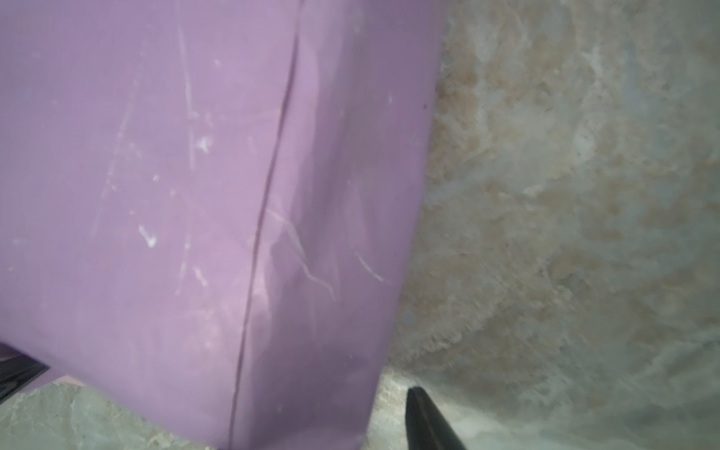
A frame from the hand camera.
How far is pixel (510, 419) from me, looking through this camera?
4.5 inches
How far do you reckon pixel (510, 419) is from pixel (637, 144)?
4.1 inches
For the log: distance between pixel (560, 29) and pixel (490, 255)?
3.2 inches
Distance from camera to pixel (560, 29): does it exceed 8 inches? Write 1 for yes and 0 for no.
0
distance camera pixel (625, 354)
4.2 inches
